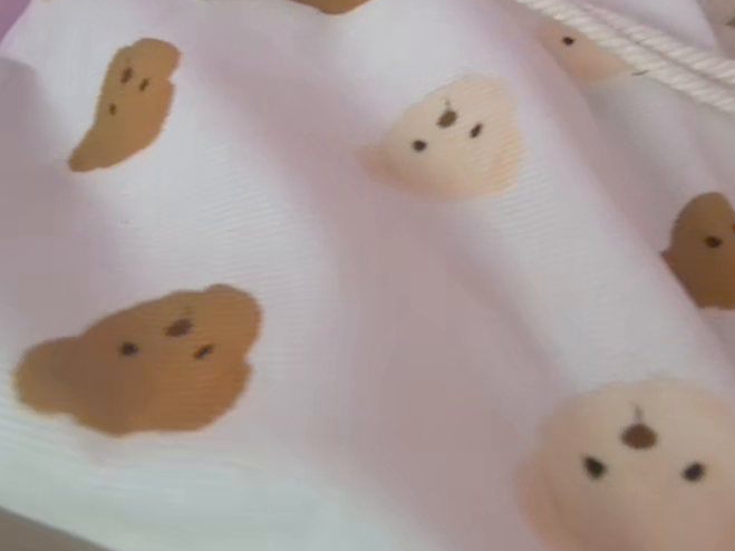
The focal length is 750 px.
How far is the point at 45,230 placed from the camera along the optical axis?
0.150 m

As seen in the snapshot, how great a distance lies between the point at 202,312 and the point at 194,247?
1.7 centimetres

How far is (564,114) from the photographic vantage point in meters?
0.146

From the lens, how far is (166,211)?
150 mm

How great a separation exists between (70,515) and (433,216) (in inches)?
2.96

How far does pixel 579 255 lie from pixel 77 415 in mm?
83

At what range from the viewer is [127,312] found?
0.131 meters

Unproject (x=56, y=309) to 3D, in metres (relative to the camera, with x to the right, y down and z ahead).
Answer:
(-0.051, 0.005, 0.131)

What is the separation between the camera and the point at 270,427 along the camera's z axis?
0.108 metres

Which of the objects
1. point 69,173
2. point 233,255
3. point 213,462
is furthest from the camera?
point 69,173

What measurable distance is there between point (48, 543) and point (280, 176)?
6.9 cm

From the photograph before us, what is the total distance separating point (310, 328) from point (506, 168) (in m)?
0.050

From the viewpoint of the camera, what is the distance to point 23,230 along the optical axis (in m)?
0.149

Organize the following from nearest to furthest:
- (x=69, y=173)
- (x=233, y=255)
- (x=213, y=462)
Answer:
(x=213, y=462) < (x=233, y=255) < (x=69, y=173)

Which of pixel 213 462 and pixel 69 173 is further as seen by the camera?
pixel 69 173

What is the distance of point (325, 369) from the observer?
112mm

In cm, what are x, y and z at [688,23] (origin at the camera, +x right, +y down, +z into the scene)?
(8.1, -5.9, 18.3)

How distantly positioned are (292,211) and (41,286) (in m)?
0.045

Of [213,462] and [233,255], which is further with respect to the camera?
[233,255]

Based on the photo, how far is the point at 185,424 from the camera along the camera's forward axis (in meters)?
0.112

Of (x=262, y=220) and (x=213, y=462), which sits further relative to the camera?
(x=262, y=220)

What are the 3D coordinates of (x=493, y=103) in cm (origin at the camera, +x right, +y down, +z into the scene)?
(2.6, -3.3, 15.2)

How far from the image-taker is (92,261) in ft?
0.467
